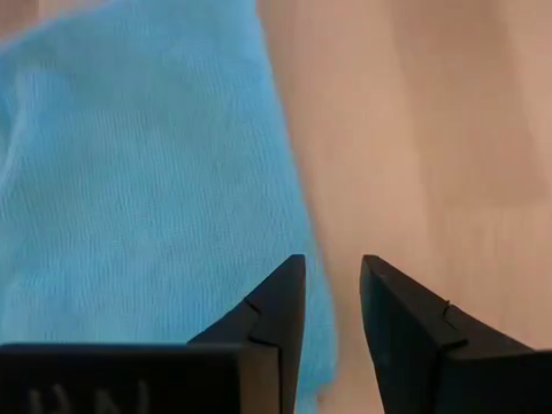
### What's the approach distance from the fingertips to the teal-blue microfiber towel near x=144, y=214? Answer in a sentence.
The along-axis distance from the fingertips to the teal-blue microfiber towel works out to 6.0 cm.

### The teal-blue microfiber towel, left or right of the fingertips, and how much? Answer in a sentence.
The lateral offset of the teal-blue microfiber towel from the gripper fingertips is 8.0 cm to the left.

